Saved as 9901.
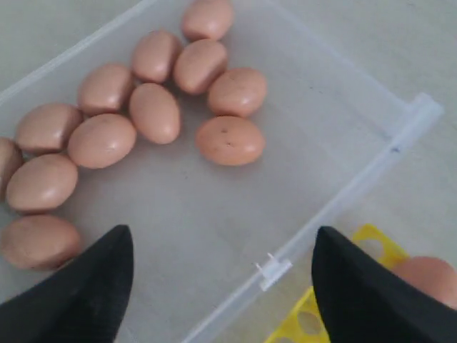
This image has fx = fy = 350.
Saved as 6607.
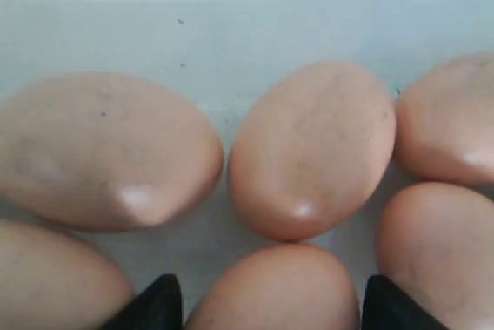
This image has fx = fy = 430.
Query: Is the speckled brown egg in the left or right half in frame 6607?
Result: right
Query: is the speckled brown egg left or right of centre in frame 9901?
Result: left
